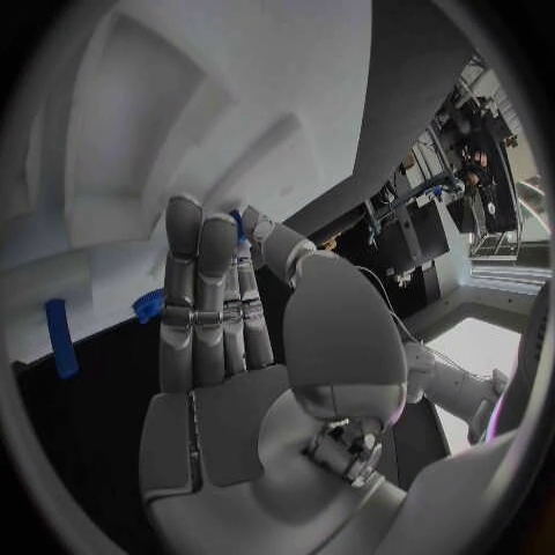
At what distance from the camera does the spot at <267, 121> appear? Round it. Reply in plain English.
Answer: Its depth is about 7 cm.
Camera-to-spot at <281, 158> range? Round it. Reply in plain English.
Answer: Around 9 cm.
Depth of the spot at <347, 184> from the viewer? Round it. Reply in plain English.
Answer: 23 cm from the camera.
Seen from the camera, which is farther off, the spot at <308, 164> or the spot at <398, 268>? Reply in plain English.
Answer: The spot at <398, 268>, I'd say.
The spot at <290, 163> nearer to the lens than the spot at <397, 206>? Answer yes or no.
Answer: yes
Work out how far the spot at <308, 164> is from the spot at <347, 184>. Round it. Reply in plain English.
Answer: Just about 16 cm.
